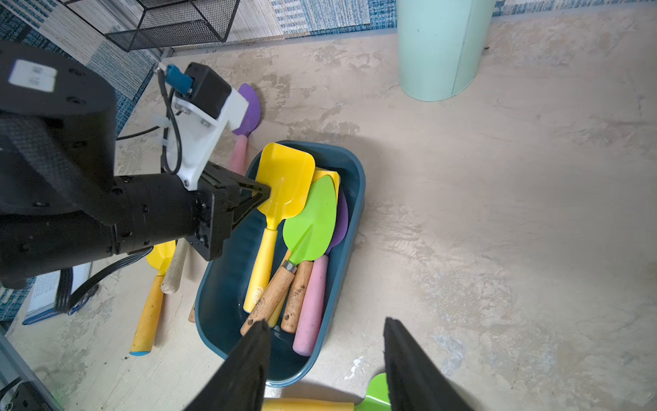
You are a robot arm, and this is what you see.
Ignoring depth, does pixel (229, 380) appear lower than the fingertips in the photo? yes
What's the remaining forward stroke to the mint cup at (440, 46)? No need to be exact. about 26 cm
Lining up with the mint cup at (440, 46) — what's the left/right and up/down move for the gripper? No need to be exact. 14 cm right, then 12 cm up
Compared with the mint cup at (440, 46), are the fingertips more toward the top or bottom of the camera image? bottom
